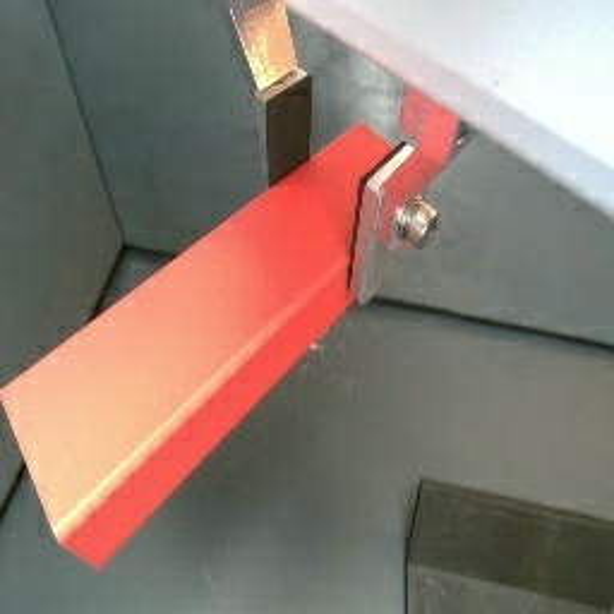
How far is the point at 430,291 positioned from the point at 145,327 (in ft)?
0.79

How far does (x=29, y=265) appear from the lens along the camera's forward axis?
264mm

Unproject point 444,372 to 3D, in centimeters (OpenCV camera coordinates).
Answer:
(11.3, 3.7, 29.3)

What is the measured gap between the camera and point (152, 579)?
22.0 centimetres

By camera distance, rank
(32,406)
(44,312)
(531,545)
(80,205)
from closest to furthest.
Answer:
1. (32,406)
2. (531,545)
3. (44,312)
4. (80,205)

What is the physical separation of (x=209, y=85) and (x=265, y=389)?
0.776ft

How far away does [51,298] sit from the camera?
272 mm

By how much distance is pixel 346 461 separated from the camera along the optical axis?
258mm

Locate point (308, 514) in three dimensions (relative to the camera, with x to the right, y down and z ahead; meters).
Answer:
(0.005, 0.099, 0.241)

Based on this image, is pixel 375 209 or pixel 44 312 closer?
pixel 375 209

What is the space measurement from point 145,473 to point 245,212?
8.5 centimetres

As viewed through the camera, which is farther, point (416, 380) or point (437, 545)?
point (416, 380)

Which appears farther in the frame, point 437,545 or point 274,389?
point 274,389

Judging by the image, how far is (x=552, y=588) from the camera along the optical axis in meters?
0.22

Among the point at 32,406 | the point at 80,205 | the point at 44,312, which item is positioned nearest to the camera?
the point at 32,406

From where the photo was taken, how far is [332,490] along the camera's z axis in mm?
249

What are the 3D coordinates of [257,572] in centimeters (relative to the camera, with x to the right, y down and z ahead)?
(-2.5, 11.9, 22.5)

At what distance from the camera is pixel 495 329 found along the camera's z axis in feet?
1.03

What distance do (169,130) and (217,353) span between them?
23.8 centimetres

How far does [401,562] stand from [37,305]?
10.97 inches

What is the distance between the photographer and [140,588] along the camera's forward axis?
0.22m

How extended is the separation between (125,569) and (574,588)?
26.4 centimetres

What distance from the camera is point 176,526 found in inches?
9.22
